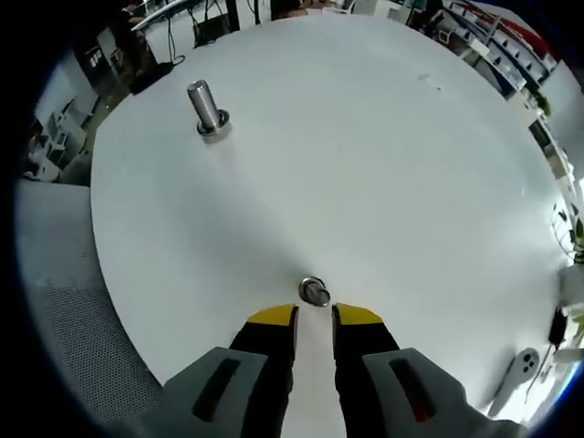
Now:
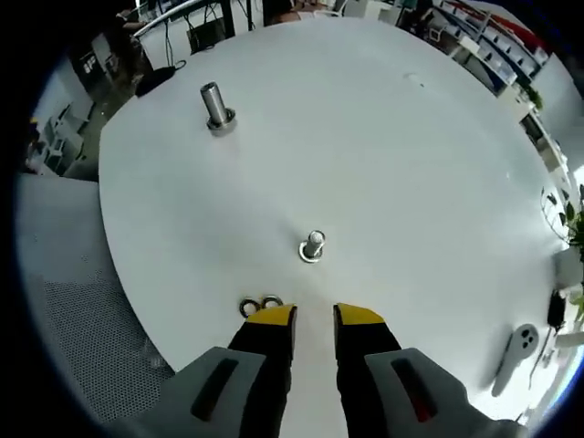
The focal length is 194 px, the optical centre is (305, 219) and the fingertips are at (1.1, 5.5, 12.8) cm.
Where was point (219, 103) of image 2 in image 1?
[210, 104]
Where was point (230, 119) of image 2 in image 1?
[223, 122]
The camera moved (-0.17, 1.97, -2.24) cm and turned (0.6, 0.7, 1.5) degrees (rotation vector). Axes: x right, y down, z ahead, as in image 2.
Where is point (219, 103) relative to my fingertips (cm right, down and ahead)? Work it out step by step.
Same point in image 1: (210, 104)
Lens distortion: too large to triangulate
Depth ≈ 16.2 cm
Right of the camera ≈ -9.1 cm
Down from the camera ≈ -12.3 cm
Offset = (right, down, depth) − fingertips = (-9.1, -12.3, 16.2) − (1.1, 5.5, 12.8) = (-10.2, -17.8, 3.4) cm
If I closed now, would that point be between the fingertips? no
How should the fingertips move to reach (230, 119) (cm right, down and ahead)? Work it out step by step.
Same point in image 1: (223, 122)
Lens distortion: noticeable, but triangulation still works here
Without the rotation = (223, 122) rotated by (-0.6, -0.7, -1.5) degrees = (218, 126)
Shift in x = 218 − 230 = -12 px
Pixels from centre = 218 − 305 = -87 px
Depth = (focal length × move right − pixels from centre × move ahead) / shift = (194 × (-0.17) − (-87) × (-2.24)) / (-12) = (-32.98 − 194.88) / (-12) = -227.86 / (-12) = 19.0 cm
Right of the camera ≈ -8.8 cm
Down from the camera ≈ -11.7 cm
Offset = (right, down, depth) − fingertips = (-8.8, -11.7, 19.0) − (1.1, 5.5, 12.8) = (-9.9, -17.2, 6.2) cm
If I closed now, would that point be between the fingertips? no
